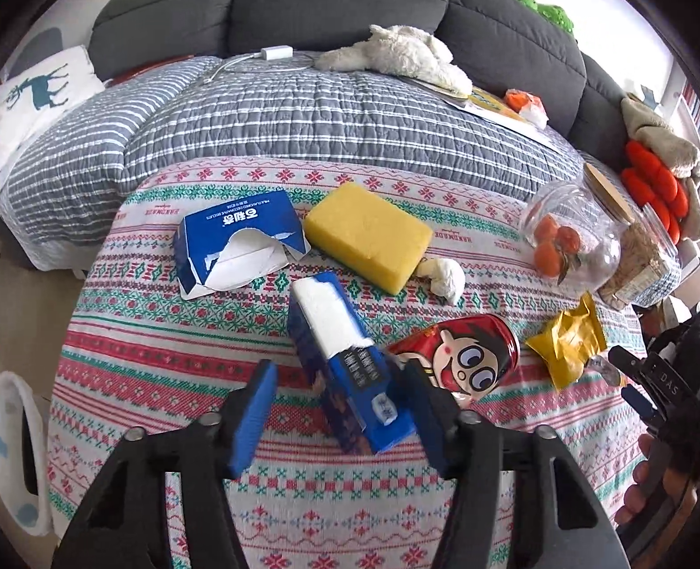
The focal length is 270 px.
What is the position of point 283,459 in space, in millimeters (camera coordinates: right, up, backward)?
(-39, -102, -133)

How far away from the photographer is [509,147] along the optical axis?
0.302m

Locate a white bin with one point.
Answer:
(11, 449)

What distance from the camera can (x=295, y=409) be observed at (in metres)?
0.152

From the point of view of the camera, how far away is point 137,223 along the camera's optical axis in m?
0.201

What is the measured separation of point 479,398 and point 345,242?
0.439 feet

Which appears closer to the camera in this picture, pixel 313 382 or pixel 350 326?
pixel 350 326

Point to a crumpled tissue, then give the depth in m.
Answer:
(442, 276), 0.200 m

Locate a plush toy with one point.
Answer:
(394, 54)

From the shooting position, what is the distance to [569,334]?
19.0 cm

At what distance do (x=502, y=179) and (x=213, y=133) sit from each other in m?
0.369

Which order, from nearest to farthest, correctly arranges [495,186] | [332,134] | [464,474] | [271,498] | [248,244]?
[464,474] < [271,498] < [248,244] < [332,134] < [495,186]

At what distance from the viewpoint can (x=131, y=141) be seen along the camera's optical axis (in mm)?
250

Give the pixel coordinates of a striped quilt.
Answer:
(305,115)

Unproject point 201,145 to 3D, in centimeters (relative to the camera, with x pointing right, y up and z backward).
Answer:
(-17.4, 16.7, -25.8)

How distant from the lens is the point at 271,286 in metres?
0.194

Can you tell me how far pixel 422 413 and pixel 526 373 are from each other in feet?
0.512

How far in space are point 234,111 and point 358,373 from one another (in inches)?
12.59

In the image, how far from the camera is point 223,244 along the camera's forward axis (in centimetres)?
18.4

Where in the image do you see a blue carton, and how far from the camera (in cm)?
(349, 373), 11.2 cm

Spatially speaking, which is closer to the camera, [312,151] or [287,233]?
[287,233]

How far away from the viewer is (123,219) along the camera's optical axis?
0.663 ft

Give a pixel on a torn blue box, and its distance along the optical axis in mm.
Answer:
(236, 244), 188 mm
